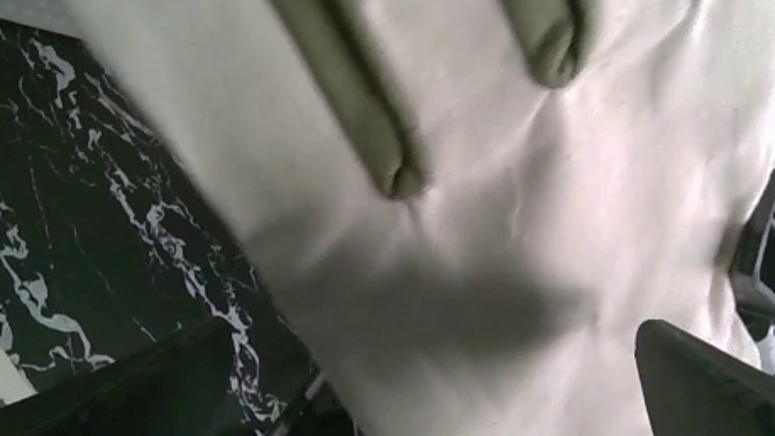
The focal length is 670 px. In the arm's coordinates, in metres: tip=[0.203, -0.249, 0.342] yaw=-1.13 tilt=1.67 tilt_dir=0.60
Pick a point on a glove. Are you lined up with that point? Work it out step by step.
Glove: pixel (484, 87)
Going straight down, the gripper lands at: (419, 337)
Gap right in the picture ~ -0.040 m (measured parallel to the ground, though from here the point appears right of the landing spot)
Gap up in the picture ~ 0.016 m
Picture right, in the arm's axes = (cos(yaw), sin(yaw)) = (cos(-1.13), sin(-1.13)) = (0.427, -0.904)
Picture up, in the arm's axes = (-sin(yaw), cos(yaw)) = (0.904, 0.427)
Move = gap right * picture right + gap up * picture up = -0.040 * (0.427, -0.904) + 0.016 * (0.904, 0.427) = (-0.003, 0.043) m
Goal = tip + move = (0.203, -0.249) + (-0.003, 0.043) = (0.200, -0.206) m
Length of the move = sqrt((-0.003)**2 + 0.043**2) = 0.043 m
Lined up (within 0.02 m)? 0.043 >= 0.02, so no
